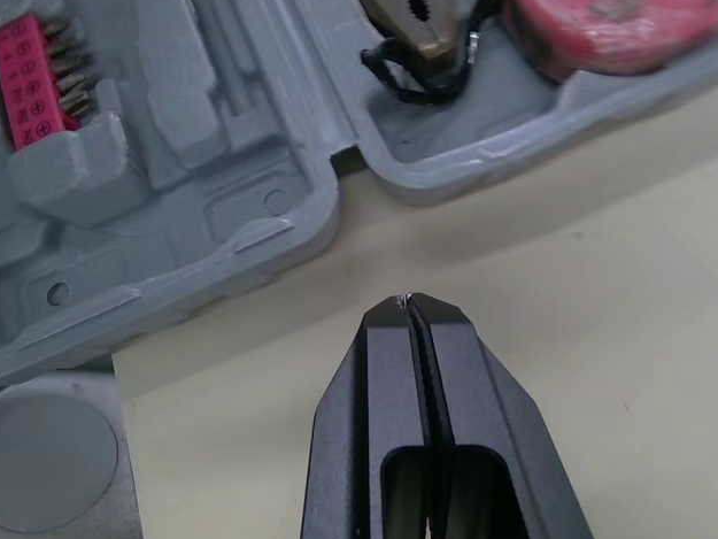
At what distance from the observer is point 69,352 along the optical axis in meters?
0.121

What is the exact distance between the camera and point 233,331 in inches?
5.07

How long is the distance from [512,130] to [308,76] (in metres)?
0.062

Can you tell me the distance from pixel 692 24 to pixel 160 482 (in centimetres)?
18.5

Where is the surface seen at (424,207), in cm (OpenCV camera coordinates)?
(1.8, -1.7, 12.5)

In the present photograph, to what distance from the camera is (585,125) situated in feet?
0.381

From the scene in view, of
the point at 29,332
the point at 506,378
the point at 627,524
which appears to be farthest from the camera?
the point at 29,332

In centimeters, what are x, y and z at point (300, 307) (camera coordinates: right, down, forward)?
(-1.7, 1.1, 12.7)

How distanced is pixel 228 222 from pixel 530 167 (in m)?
0.087

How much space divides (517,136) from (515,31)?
4.3 cm

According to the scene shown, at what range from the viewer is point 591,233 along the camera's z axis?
0.396 ft

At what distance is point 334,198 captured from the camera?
0.115m

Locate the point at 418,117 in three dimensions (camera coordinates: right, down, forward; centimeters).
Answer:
(1.7, -4.3, 12.8)

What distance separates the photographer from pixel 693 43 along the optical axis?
0.379ft

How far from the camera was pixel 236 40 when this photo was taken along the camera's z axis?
0.144 metres

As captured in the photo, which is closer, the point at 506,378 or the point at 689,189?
the point at 506,378

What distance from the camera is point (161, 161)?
0.138 metres

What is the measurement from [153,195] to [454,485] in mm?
119

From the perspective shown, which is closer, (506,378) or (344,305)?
(506,378)

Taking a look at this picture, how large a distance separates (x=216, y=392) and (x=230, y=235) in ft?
0.147

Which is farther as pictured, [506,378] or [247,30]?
[247,30]

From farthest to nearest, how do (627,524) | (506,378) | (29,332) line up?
(29,332)
(627,524)
(506,378)

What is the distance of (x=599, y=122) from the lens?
117mm
